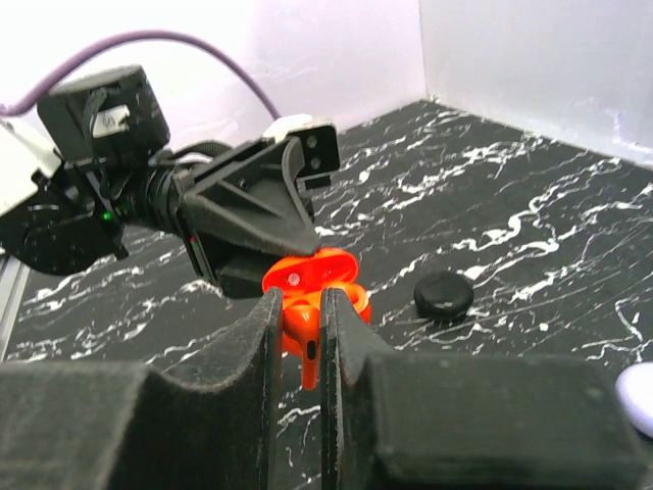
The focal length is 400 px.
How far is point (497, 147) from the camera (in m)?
0.55

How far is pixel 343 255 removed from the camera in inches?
7.70

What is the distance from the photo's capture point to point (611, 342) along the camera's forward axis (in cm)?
28.6

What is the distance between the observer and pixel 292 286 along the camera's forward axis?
0.20m

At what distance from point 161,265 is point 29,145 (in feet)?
0.82

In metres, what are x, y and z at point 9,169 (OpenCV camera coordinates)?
(-0.201, -0.050, 0.251)

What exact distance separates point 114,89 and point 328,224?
286 mm

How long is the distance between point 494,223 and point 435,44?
43.7cm

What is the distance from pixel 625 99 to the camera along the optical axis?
0.46m

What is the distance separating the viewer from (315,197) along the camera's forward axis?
0.55 m

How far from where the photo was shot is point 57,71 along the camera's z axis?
0.26 meters

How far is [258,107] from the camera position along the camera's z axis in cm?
66.3

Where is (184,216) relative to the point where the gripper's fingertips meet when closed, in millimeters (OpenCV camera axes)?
(-75, -35, 84)

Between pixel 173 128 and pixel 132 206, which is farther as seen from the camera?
pixel 173 128

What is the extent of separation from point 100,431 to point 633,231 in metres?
0.45

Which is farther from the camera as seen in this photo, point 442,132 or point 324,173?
point 442,132

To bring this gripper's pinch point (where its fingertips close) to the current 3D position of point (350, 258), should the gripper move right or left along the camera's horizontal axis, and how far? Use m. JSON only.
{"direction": "right", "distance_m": 0.019}

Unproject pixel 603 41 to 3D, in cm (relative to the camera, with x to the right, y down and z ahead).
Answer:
(31.7, -23.8, 45.6)

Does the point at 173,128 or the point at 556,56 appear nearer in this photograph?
the point at 556,56

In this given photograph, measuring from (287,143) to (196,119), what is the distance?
1.370ft

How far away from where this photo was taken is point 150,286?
0.47 metres

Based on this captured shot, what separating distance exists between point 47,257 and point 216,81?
1.406 ft

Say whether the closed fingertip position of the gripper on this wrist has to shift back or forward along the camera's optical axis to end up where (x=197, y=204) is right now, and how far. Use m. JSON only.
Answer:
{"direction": "forward", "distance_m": 0.068}

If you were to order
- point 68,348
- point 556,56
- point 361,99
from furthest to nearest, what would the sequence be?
point 361,99 → point 556,56 → point 68,348

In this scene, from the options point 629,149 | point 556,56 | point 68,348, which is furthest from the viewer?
point 556,56

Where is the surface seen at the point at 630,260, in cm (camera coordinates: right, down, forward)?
(26.0, 1.0, 34.1)

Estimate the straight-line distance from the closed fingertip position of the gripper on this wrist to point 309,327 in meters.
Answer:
0.01
